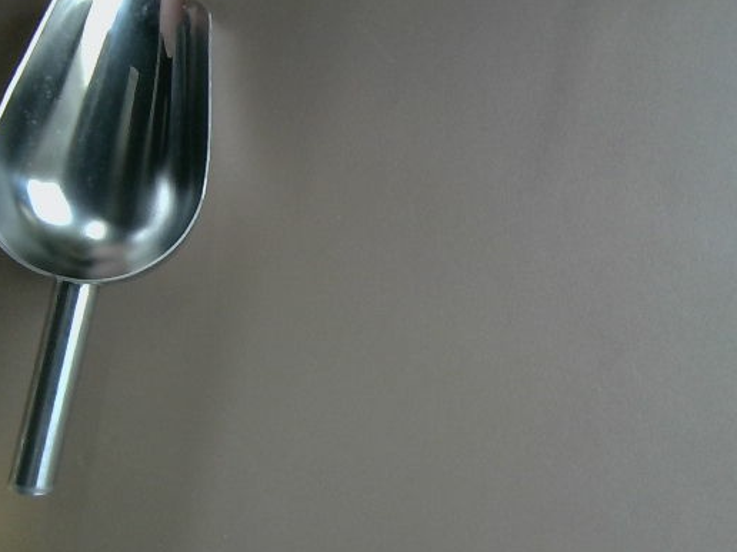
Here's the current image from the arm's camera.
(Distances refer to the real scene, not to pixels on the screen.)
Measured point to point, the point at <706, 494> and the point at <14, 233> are 36.6 cm apart.
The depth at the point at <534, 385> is 34.3 cm.
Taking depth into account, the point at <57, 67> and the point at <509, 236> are 22.6 cm apart.
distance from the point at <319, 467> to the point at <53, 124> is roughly 20.8 cm
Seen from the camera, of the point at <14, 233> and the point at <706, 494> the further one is the point at <706, 494>.
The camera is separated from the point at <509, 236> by 33.7 cm.
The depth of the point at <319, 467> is 34.5 cm.
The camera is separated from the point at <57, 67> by 30.3 cm.
